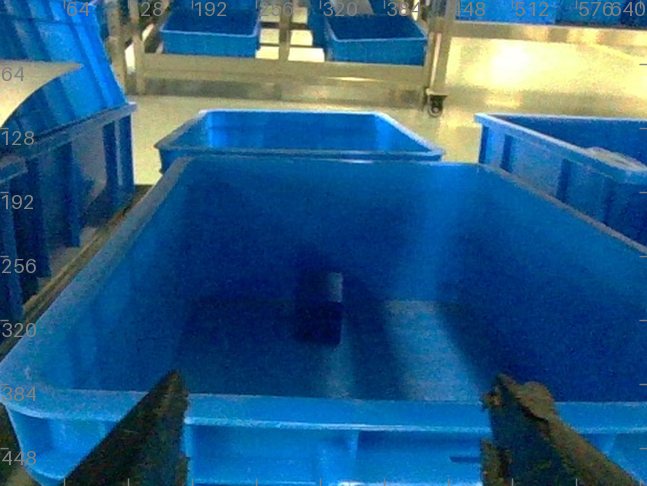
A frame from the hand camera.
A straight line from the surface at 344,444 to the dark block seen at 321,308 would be 34.7 centimetres long.
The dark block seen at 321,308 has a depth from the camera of 52.5 centimetres.
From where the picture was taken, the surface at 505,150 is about 92.7 centimetres away.
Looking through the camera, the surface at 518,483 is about 8.4 centimetres away.
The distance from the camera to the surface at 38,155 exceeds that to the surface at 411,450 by 39.5 centimetres.
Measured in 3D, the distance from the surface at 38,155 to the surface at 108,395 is 48.6 centimetres.
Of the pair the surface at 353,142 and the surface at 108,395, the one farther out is the surface at 353,142.
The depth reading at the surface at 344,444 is 17.8 centimetres.
